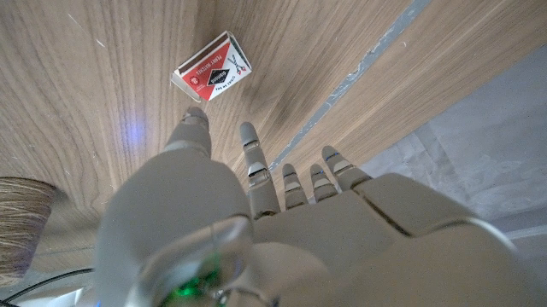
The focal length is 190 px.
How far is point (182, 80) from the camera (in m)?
0.181
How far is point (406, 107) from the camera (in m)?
0.322
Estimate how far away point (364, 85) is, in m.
0.252
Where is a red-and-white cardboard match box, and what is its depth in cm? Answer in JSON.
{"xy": [217, 67], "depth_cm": 16.9}
